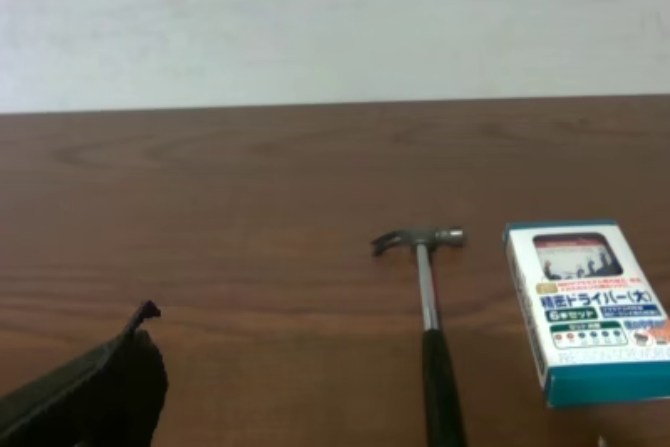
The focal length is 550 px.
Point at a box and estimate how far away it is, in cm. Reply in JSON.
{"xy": [607, 344], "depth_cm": 28.4}
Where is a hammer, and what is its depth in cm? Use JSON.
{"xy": [446, 437], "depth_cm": 25.4}
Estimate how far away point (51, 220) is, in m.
0.432
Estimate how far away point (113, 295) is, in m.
0.355
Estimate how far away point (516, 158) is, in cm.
50.4
